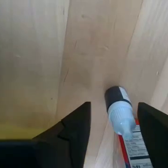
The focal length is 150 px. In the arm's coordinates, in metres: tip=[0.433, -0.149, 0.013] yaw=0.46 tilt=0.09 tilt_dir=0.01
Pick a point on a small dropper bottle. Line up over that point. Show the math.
Small dropper bottle: pixel (120, 112)
Spot straight below the gripper: (116, 109)
Offset right in the image ≈ 0.000 m
Offset up in the image ≈ 0.004 m
Image right, in the arm's axes = (cos(yaw), sin(yaw)) = (cos(0.46), sin(0.46)) = (0.896, 0.444)
Image up, in the arm's axes = (-sin(yaw), cos(yaw)) = (-0.444, 0.896)
Move = offset right × image right + offset up × image up = 0.000 × (0.896, 0.444) + 0.004 × (-0.444, 0.896) = (-0.002, 0.004) m
Target = tip + move = (0.433, -0.149) + (-0.002, 0.004) = (0.431, -0.145) m
Length of the move = √((-0.002)² + 0.004²) = 0.004 m
Lined up to begin with (within 0.02 m)? 0.004 < 0.02, so yes
